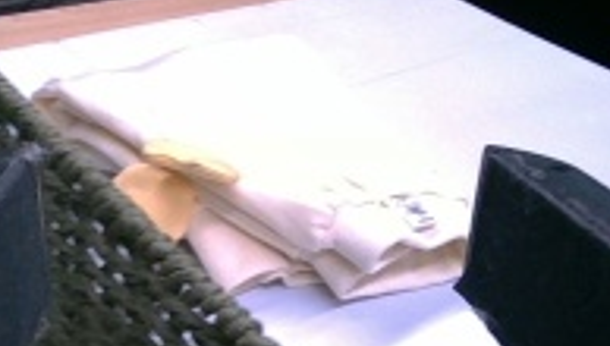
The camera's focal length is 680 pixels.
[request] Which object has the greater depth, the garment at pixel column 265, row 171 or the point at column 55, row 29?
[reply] The point at column 55, row 29
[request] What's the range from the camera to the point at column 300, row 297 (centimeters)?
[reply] ~31.5 centimeters
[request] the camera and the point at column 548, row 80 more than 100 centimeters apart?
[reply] No
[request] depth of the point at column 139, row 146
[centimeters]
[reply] ~31.2 centimeters
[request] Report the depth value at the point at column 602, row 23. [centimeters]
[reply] ~106.3 centimeters
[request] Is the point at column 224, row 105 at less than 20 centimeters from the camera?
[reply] No
